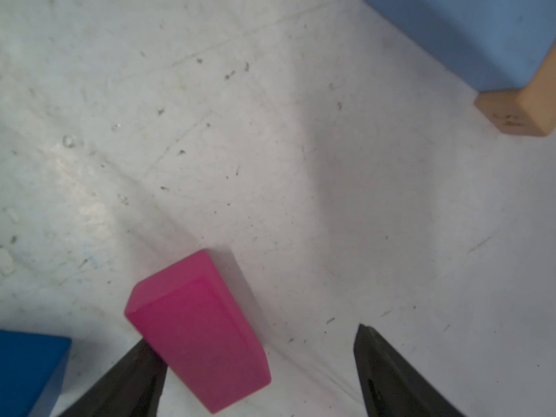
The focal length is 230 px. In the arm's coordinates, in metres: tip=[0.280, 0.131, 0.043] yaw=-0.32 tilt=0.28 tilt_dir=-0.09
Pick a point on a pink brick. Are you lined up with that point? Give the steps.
Pink brick: pixel (182, 309)
Where the gripper would land: (249, 289)
Gap right in the picture ≈ -0.030 m
Gap up in the picture ≈ 0.020 m (as if seen from straight overhead; perspective puts the point's pixel below the landing spot)
Picture right, in the arm's axes = (cos(yaw), sin(yaw)) = (cos(-0.32), sin(-0.32)) = (0.949, -0.315)
Picture up, in the arm's axes = (-sin(yaw), cos(yaw)) = (0.315, 0.949)
Move = gap right * picture right + gap up * picture up = -0.030 * (0.949, -0.315) + 0.020 * (0.315, 0.949) = (-0.022, 0.028) m
Target = tip + move = (0.280, 0.131) + (-0.022, 0.028) = (0.258, 0.159) m
Distance to move = sqrt((-0.022)^2 + 0.028^2) = 0.036 m
Lined up (within 0.02 m)? 0.036 >= 0.02, so no
